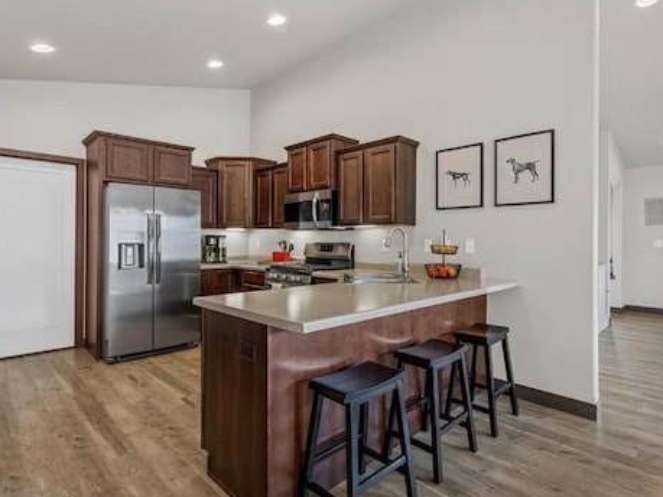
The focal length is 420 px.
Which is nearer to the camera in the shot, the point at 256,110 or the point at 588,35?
the point at 588,35

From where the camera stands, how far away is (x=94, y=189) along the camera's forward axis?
4.43m

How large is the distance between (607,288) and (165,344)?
5972 mm

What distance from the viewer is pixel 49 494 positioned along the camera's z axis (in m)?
2.06

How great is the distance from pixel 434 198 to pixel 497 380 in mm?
1639

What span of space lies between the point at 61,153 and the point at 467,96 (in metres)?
4.40

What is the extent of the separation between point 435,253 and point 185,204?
2843 millimetres

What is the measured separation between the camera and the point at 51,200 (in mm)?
4625

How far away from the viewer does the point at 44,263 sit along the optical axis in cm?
458

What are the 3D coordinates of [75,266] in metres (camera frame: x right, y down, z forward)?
(-2.84, 0.20, 4.73)

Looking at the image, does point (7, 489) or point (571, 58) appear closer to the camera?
point (7, 489)

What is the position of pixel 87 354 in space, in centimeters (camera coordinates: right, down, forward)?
(-258, 113, 451)

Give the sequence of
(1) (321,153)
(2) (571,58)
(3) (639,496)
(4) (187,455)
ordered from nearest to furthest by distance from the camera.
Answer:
(3) (639,496) < (4) (187,455) < (2) (571,58) < (1) (321,153)

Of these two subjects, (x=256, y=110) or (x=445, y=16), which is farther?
(x=256, y=110)

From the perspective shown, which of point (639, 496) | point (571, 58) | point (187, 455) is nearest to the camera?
point (639, 496)

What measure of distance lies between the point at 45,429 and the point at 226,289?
2725mm

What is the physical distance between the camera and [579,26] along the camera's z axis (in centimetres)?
285

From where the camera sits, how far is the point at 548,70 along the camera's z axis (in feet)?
9.87

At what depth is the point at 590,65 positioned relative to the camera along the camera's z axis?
2.80 m

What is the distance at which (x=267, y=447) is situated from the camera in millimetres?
1813

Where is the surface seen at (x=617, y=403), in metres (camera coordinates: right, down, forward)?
(2.17, 1.18, 3.09)

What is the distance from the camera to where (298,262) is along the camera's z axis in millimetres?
5137

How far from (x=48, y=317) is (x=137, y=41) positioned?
3045 millimetres
